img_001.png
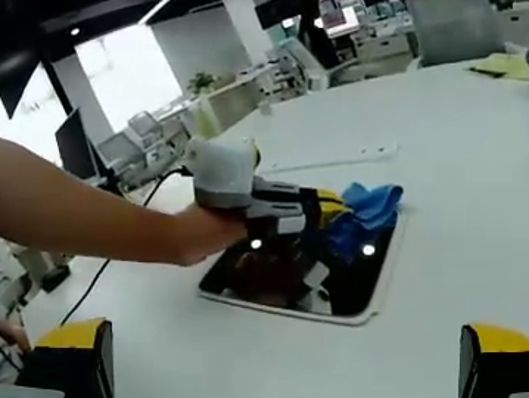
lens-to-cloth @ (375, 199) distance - 34.3 centimetres
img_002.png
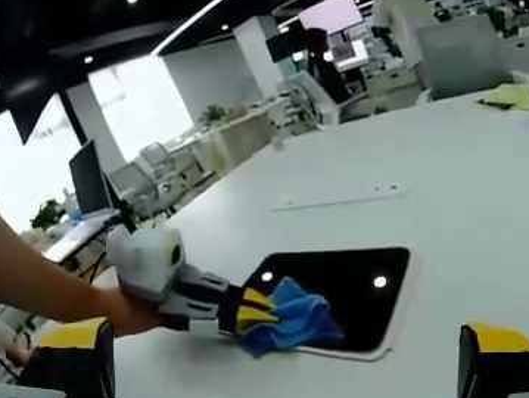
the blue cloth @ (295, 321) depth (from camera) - 30.5 centimetres
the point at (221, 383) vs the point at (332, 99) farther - The point at (332, 99)
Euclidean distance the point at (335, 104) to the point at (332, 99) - 4.4 centimetres
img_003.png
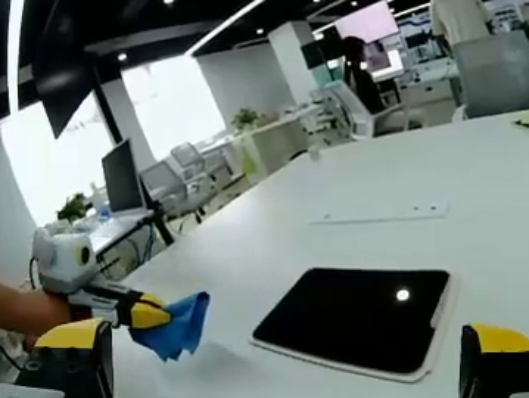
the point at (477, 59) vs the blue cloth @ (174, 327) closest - The blue cloth @ (174, 327)
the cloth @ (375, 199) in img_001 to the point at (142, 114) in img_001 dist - 426.5 centimetres
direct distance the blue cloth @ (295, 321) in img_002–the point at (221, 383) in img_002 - 10.4 centimetres
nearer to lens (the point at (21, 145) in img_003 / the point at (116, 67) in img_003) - The point at (21, 145) in img_003
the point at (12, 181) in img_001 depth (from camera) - 20.5 centimetres
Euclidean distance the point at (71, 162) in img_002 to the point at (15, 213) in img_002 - 327.1 centimetres
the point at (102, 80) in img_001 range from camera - 423.2 centimetres
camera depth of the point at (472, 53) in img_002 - 117.5 centimetres
